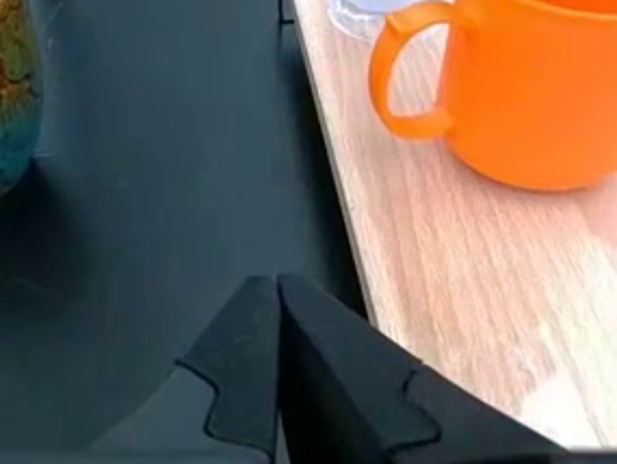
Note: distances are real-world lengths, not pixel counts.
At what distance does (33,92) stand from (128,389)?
149mm

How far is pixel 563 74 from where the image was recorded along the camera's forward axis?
0.252 meters

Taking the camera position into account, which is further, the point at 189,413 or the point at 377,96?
the point at 377,96

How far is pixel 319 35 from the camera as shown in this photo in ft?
1.259

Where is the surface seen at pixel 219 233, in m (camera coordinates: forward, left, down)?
(0.340, 0.044, 0.000)

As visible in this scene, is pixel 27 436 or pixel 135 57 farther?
pixel 135 57

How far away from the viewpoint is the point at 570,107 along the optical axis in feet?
0.858

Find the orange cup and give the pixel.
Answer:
(572, 37)

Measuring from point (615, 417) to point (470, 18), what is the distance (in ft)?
0.474

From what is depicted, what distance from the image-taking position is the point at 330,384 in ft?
0.245

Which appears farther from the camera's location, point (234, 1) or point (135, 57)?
point (234, 1)

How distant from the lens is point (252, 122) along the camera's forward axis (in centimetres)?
39.6

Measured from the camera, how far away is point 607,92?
0.255 meters

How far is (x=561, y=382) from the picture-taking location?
256 mm

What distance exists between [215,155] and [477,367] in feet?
0.603

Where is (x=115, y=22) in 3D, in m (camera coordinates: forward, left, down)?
(0.462, 0.133, -0.145)

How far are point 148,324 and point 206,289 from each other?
0.102 ft

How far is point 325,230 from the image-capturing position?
34.5cm
